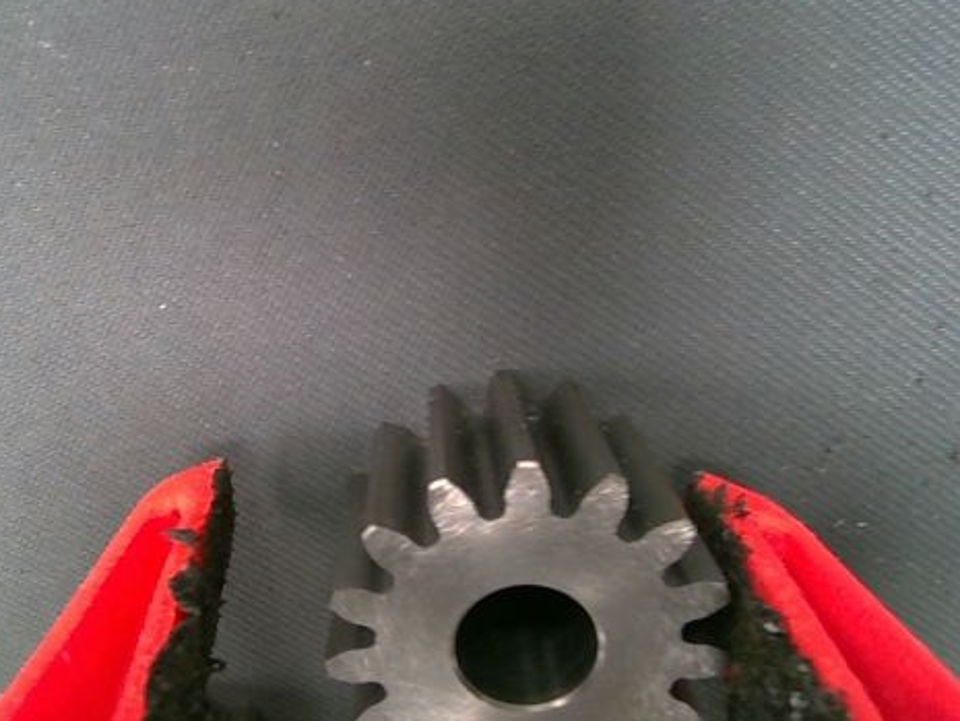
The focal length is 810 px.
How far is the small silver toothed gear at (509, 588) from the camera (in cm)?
7.8
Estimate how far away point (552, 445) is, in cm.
8.9
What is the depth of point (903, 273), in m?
0.095
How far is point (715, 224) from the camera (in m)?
0.095
